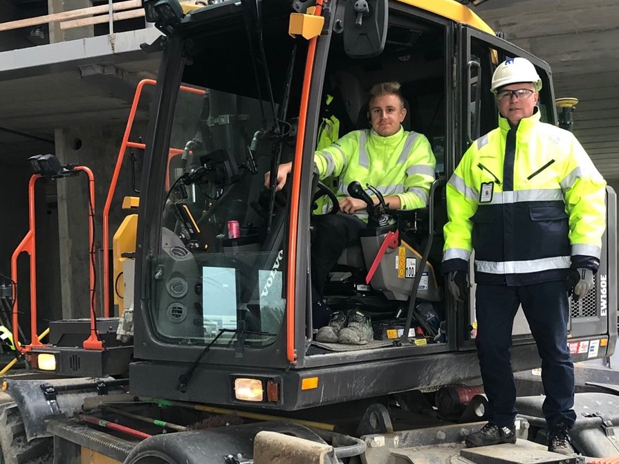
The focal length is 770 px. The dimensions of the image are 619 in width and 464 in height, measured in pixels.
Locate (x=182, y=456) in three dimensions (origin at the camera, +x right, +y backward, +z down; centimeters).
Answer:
(-50, -302, 88)

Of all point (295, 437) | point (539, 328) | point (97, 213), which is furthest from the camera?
point (97, 213)

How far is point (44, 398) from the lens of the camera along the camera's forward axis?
4.85 metres

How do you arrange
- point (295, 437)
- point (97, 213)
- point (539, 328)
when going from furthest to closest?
point (97, 213) → point (539, 328) → point (295, 437)

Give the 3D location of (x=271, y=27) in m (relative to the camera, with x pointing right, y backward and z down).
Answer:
(-0.17, -3.37, -0.90)

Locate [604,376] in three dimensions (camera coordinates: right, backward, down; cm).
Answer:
(250, -646, 122)

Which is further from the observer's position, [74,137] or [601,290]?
[74,137]

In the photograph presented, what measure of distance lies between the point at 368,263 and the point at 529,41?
378 inches

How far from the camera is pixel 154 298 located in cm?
351

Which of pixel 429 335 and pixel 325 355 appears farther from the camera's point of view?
pixel 429 335

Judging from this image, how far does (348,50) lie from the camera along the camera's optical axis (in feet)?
10.0

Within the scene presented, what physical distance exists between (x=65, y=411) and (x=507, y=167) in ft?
10.3

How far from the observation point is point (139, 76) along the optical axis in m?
13.3

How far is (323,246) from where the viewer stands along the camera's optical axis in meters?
3.68

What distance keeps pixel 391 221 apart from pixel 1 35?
19.8 metres

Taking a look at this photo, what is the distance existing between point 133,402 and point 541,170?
2839 millimetres

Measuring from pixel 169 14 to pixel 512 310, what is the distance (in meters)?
2.05

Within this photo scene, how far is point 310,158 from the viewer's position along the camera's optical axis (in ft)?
9.98

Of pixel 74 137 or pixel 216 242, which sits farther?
pixel 74 137

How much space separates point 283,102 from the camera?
136 inches

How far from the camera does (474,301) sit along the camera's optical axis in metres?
3.69

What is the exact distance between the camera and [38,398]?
15.9ft

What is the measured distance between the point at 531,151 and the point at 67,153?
1484 centimetres
